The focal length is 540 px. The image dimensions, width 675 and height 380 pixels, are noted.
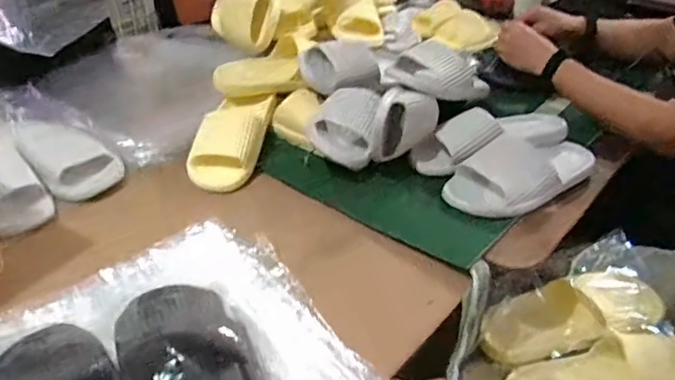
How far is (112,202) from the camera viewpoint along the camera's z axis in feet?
2.627

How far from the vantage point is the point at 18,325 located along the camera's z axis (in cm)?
55.4

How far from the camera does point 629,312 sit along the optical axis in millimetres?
758

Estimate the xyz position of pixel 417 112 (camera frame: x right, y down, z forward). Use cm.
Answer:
(12.0, -11.5, 81.6)

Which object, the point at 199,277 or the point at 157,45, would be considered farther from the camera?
the point at 157,45

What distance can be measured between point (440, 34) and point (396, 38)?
12.96 inches

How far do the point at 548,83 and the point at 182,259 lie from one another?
2.626 ft

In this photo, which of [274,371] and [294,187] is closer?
[274,371]

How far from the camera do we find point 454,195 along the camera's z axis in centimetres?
78.4

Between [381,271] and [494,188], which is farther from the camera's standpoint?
[494,188]

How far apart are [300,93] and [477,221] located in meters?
0.378

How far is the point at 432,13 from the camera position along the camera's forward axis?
1.390 meters

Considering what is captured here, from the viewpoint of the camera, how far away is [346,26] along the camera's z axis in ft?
3.605

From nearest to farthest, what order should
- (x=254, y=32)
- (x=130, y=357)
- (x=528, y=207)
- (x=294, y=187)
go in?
(x=130, y=357), (x=528, y=207), (x=294, y=187), (x=254, y=32)

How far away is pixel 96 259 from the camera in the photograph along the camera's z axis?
69.7cm

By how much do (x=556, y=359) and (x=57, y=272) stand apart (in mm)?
666

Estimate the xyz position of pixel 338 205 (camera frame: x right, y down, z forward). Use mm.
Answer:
(2, 23, 815)

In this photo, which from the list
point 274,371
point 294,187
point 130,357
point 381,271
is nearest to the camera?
point 130,357

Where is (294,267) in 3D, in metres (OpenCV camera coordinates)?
(-0.054, 0.098, 0.690)

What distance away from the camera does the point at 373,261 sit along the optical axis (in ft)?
2.238

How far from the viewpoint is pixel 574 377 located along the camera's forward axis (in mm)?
737

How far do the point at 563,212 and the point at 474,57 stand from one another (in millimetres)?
556

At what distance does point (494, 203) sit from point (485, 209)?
0.047 ft
